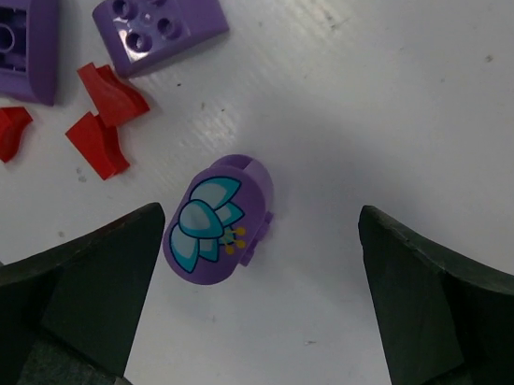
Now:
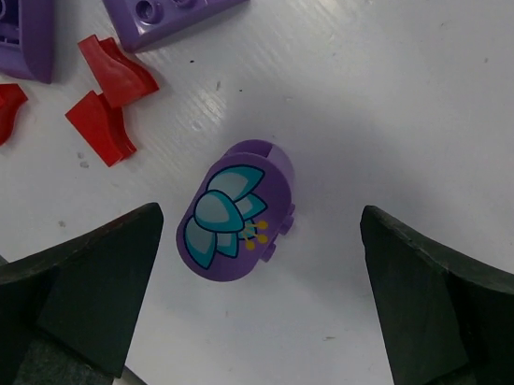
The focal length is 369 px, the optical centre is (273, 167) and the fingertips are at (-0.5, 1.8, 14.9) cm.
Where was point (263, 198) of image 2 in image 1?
[240, 206]
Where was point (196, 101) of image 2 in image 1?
[183, 120]
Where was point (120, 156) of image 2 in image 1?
[114, 171]
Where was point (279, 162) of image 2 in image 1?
[256, 173]
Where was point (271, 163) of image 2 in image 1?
[247, 175]
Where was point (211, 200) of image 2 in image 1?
[194, 209]
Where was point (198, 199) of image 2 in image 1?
[182, 208]
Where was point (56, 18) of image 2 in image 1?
[59, 48]
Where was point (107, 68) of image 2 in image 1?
[102, 92]
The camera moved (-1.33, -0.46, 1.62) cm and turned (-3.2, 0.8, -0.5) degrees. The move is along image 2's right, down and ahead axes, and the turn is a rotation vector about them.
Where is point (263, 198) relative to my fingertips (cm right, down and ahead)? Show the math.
Match in image 1: (240, 206)
Lens distortion: small
With the camera's turn undone = (240, 206) rotated by (3.2, -0.8, 0.5) degrees = (235, 185)
Parallax in x = 235 - 263 = -28 px
Pixels from centre = 235 - 273 = -38 px
Depth = (focal length * move right - pixels from centre * move ahead) / parallax = (369 * (-1.33) - (-38) * 1.62) / (-28) = (-490.77 - (-61.56)) / (-28) = -429.21 / (-28) = 15.3 cm
Right of the camera = (x - centre x) * depth / focal length = (263 - 273) * 15.3 / 369 = -0.4 cm
Down from the camera = (y - centre y) * depth / focal length = (198 - 167) * 15.3 / 369 = 1.3 cm
Offset = (right, down, depth) - fingertips = (-0.4, 1.3, 15.3) - (-0.5, 1.8, 14.9) = (0.1, -0.5, 0.4) cm
Would closing now pinch that exact spot? maybe
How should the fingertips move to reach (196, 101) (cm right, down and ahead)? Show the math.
Match in image 1: (183, 120)
Lens distortion: small
With the camera's turn undone = (183, 120) rotated by (3.2, -0.8, 0.5) degrees = (177, 98)
Parallax in x = 177 - 196 = -19 px
Pixels from centre = 177 - 273 = -96 px
Depth = (focal length * move right - pixels from centre * move ahead) / parallax = (369 * (-1.33) - (-96) * 1.62) / (-19) = (-490.77 - (-155.52)) / (-19) = -335.25 / (-19) = 17.6 cm
Right of the camera = (x - centre x) * depth / focal length = (196 - 273) * 17.6 / 369 = -3.7 cm
Down from the camera = (y - centre y) * depth / focal length = (101 - 167) * 17.6 / 369 = -3.1 cm
Offset = (right, down, depth) - fingertips = (-3.7, -3.1, 17.6) - (-0.5, 1.8, 14.9) = (-3.2, -4.9, 2.7) cm
Would closing now pinch that exact spot? no
